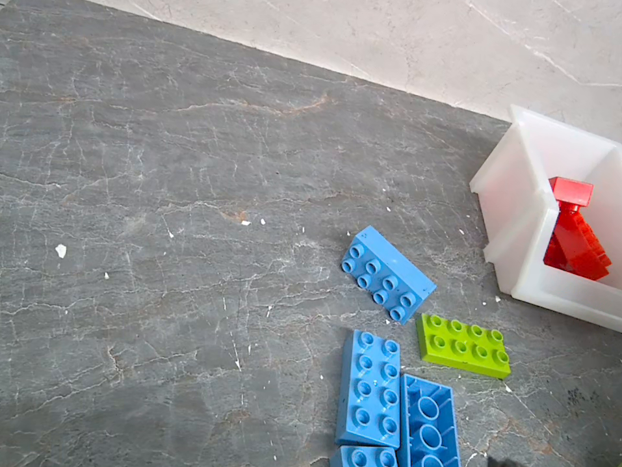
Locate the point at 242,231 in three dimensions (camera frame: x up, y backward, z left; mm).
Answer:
(1, -332, 54)

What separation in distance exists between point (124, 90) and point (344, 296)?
0.268 meters

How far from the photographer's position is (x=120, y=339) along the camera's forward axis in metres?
0.248

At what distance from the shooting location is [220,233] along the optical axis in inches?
12.78

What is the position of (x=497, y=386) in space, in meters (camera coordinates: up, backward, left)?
(-0.101, -0.314, -0.130)

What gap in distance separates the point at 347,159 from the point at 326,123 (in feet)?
0.172

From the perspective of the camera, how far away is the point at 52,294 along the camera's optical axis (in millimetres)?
252

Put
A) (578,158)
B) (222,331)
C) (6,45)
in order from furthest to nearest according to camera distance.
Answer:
(578,158)
(6,45)
(222,331)

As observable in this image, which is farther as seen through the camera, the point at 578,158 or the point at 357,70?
the point at 357,70

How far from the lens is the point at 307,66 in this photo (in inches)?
20.87

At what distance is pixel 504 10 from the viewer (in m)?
0.545

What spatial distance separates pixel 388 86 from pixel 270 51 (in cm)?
15.5

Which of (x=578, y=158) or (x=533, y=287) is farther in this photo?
(x=578, y=158)

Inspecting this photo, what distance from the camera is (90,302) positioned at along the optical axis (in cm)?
25.7

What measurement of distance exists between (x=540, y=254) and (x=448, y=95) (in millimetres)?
335

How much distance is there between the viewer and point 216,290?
291 mm

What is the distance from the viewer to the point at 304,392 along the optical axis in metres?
0.266

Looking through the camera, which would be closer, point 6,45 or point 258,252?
point 258,252

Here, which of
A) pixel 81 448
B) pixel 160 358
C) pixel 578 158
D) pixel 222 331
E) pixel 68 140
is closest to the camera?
pixel 81 448

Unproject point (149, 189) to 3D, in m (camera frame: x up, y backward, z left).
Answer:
(0.031, -0.330, 0.126)

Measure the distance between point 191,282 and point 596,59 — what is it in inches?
23.04

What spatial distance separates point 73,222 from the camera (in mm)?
289

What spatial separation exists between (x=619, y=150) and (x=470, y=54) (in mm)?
216
